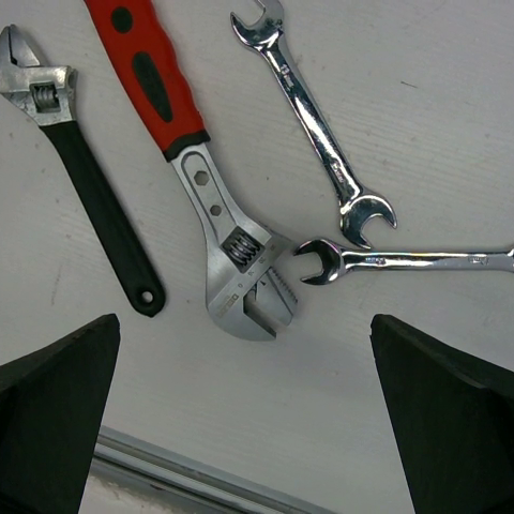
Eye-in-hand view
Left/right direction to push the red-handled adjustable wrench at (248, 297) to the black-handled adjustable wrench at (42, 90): left.
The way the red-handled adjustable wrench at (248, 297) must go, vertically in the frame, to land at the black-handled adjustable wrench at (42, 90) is up.
